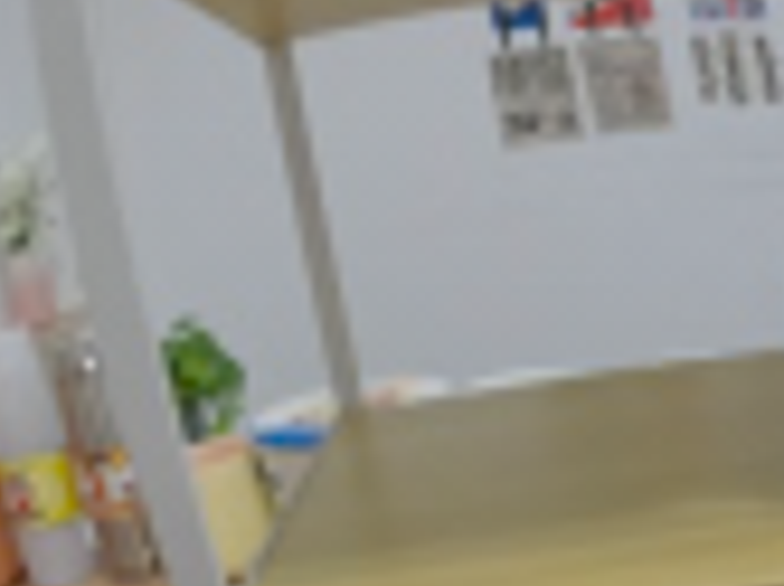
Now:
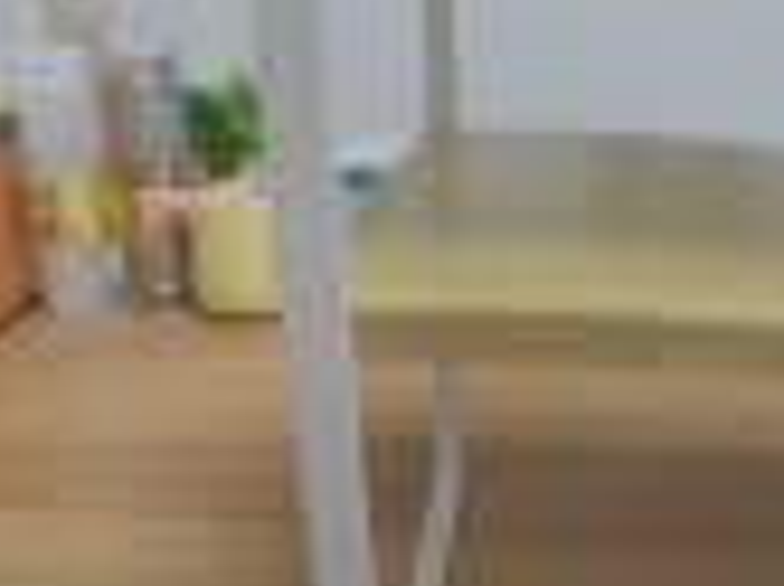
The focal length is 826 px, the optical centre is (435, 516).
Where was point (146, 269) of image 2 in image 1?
[119, 542]
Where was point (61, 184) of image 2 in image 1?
[28, 468]
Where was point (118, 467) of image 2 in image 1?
out of view
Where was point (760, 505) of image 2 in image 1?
out of view
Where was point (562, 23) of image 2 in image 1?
[486, 215]
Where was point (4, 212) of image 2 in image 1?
out of view
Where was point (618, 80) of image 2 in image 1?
[549, 261]
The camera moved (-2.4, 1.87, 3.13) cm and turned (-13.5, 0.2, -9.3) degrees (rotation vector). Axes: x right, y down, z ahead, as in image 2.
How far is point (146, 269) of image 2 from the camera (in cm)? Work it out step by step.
Match in image 1: (119, 542)
Lens distortion: too large to triangulate
Depth ≈ 56.5 cm
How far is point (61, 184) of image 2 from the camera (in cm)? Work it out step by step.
Match in image 1: (28, 468)
Lens distortion: too large to triangulate
Depth ≈ 53.9 cm
